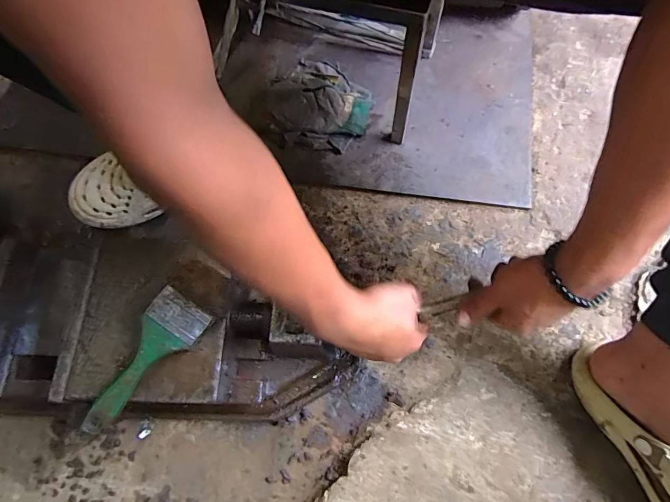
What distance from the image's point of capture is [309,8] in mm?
696

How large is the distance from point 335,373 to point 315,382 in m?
0.027

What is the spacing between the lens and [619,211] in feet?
0.896

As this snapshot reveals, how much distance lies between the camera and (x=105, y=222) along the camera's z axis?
1.901 feet

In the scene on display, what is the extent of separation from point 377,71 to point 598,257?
0.495 meters

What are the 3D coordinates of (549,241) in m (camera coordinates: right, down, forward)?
(0.300, -0.014, 0.560)

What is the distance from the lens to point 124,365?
0.419 metres

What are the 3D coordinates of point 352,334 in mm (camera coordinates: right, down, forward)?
(16, 74, 352)

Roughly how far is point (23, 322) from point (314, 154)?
436 mm

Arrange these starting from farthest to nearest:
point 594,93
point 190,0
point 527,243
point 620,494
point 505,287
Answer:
point 594,93 > point 527,243 > point 620,494 > point 505,287 > point 190,0

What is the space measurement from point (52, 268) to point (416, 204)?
0.501 metres

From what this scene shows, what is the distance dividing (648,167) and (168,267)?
1.455 feet

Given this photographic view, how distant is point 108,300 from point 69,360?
2.80 inches

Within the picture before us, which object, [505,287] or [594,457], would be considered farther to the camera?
[594,457]

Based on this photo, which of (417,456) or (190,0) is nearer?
(190,0)

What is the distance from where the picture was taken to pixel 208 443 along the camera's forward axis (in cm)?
50.2

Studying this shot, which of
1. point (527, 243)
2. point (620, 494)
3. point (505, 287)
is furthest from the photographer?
point (527, 243)

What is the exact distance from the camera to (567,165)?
605 millimetres

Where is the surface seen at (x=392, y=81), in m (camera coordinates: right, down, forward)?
(0.094, -0.278, 0.655)

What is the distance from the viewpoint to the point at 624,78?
0.252m

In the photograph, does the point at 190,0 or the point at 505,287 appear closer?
the point at 190,0

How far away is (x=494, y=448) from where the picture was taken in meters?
0.465

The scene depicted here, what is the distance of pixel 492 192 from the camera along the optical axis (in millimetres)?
583
